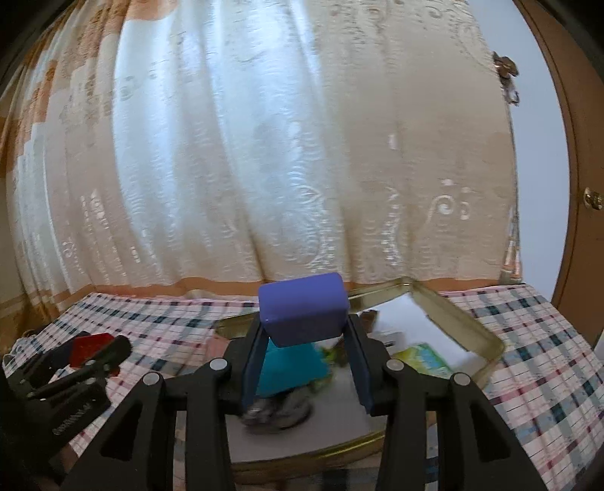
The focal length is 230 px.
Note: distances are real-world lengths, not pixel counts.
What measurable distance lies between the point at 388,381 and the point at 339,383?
17.5 centimetres

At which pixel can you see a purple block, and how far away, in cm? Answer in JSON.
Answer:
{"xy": [304, 308], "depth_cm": 9.9}

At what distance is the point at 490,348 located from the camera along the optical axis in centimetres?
17.9

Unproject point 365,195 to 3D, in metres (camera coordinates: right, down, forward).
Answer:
(0.090, -0.095, 0.323)

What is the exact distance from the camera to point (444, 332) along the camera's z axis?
0.262m

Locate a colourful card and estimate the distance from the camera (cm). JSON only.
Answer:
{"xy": [426, 359], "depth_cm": 19.8}

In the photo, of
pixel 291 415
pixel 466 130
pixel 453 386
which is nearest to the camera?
pixel 453 386

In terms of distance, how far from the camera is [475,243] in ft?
1.029

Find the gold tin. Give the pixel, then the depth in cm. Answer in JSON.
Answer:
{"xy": [461, 317], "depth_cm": 23.0}

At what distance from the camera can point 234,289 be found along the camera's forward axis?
419mm

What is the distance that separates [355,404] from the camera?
7.60 inches

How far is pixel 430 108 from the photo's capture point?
0.782ft

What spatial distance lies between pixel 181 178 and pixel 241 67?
223 millimetres

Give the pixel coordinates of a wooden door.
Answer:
(581, 188)

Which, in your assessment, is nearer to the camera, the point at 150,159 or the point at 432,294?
the point at 432,294

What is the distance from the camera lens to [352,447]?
4.68 inches

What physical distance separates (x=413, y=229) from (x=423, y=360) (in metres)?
0.202

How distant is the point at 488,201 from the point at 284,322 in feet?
1.223

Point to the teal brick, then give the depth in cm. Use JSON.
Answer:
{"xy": [290, 368], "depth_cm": 16.8}

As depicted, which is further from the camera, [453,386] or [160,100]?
[160,100]

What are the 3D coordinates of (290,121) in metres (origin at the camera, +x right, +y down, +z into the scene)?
(-0.020, -0.193, 0.281)

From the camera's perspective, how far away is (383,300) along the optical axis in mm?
335

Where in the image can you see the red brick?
(90, 347)
